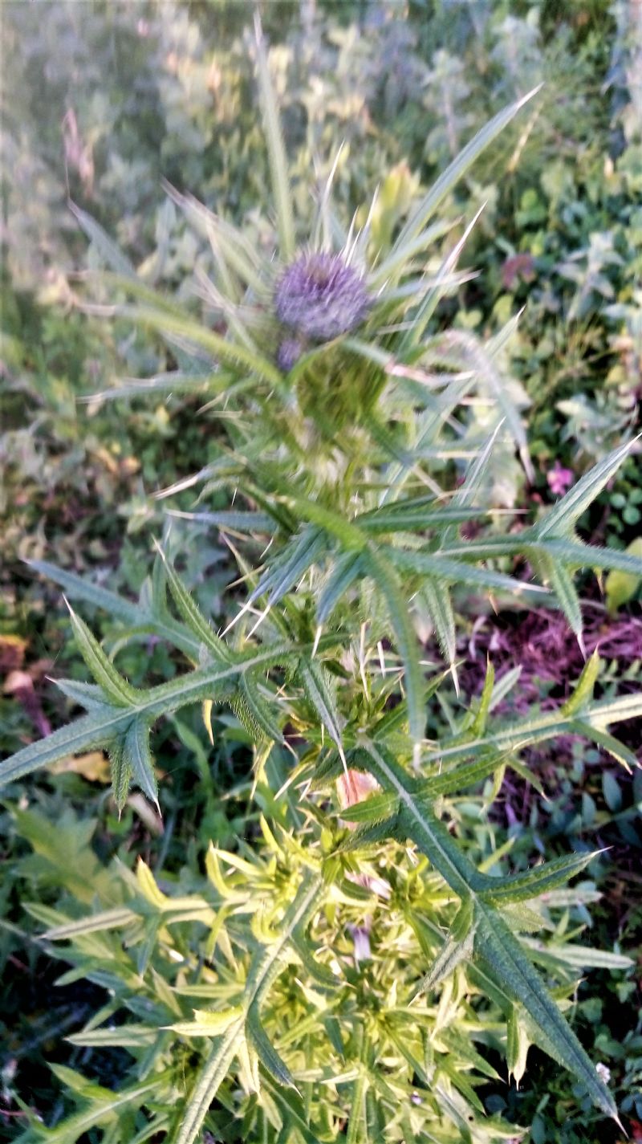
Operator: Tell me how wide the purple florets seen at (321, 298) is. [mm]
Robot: approximately 24 millimetres
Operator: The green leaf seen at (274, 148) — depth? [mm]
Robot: approximately 267 millimetres
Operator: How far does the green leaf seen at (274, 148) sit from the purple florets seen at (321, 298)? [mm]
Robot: approximately 42 millimetres
